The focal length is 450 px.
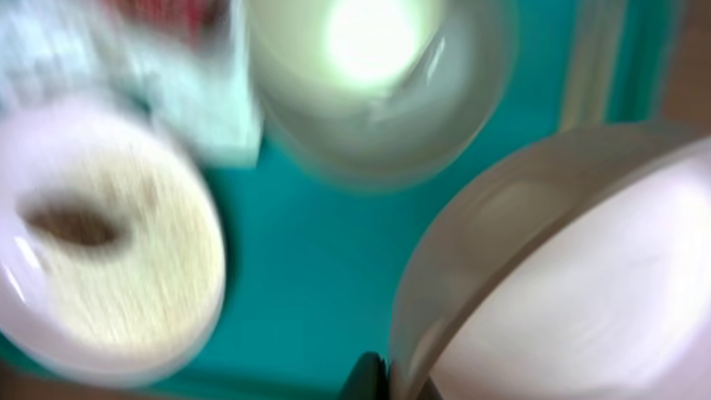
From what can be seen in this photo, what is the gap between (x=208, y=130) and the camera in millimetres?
262

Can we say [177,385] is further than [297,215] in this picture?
Yes

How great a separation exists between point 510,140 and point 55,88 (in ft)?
0.834

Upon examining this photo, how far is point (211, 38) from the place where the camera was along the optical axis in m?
0.246

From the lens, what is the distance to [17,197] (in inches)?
11.56

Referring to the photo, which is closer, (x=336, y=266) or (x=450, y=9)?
(x=450, y=9)

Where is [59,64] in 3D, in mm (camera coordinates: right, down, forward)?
(-162, -74, 261)

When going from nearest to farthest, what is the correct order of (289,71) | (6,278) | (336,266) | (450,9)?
(450,9) < (289,71) < (336,266) < (6,278)

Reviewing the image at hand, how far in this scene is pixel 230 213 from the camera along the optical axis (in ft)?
0.903

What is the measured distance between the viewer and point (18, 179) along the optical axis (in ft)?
0.950

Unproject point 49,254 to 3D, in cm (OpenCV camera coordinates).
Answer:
(-19.4, 3.5, 30.0)

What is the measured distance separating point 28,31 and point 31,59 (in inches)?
0.57

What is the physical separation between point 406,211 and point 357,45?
94 millimetres

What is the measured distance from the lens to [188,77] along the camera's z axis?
0.828 feet

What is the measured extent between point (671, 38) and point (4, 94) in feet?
1.196

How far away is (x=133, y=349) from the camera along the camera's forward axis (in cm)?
30.2

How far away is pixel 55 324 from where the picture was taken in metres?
0.310
